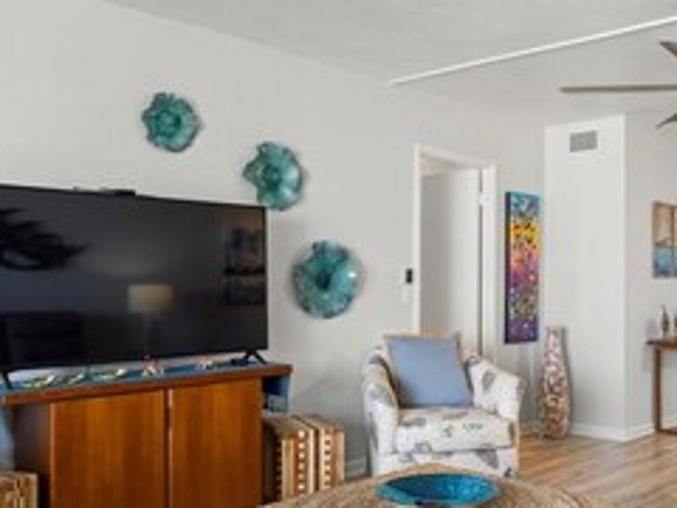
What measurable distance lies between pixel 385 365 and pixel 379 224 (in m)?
0.98

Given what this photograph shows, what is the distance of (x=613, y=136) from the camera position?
5853 mm

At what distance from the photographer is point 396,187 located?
523 centimetres

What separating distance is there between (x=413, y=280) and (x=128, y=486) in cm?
235

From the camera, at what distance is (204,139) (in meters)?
4.40

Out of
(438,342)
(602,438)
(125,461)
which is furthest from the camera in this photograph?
(602,438)

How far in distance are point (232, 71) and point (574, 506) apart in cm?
296

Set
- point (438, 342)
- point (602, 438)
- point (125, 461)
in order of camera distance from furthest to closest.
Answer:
point (602, 438), point (438, 342), point (125, 461)

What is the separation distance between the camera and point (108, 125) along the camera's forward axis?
409 cm

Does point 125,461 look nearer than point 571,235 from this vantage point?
Yes

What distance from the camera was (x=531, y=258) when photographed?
6.17 meters

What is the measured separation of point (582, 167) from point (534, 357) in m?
1.52

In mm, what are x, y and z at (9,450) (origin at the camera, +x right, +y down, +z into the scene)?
(-1307, 814, 3574)

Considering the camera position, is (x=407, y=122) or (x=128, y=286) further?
(x=407, y=122)

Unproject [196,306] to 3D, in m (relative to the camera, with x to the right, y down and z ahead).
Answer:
(-0.64, 0.26, 4.04)

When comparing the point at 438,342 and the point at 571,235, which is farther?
the point at 571,235

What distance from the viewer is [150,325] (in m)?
3.88

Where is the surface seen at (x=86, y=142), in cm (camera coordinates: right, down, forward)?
(-111, -50, 401)

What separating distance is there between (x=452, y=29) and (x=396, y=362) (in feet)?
6.07

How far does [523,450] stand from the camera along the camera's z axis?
554 cm

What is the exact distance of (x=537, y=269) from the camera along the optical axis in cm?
621

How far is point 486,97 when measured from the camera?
5.58 meters

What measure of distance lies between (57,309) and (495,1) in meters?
2.31
